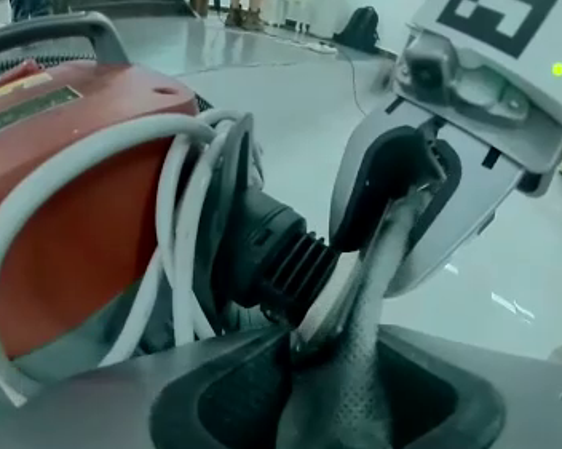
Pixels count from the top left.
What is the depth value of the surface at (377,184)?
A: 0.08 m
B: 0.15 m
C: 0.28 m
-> B
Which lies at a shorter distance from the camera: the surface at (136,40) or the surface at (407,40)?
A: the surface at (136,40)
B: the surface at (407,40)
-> A
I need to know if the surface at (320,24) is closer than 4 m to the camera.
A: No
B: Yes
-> B
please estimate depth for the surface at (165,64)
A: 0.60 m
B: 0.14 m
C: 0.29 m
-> A
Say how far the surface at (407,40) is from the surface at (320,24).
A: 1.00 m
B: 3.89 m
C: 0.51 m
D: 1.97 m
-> A
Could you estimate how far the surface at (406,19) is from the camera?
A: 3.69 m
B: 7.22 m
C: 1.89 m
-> C
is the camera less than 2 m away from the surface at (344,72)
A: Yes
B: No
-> A
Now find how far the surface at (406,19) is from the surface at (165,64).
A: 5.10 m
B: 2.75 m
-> B
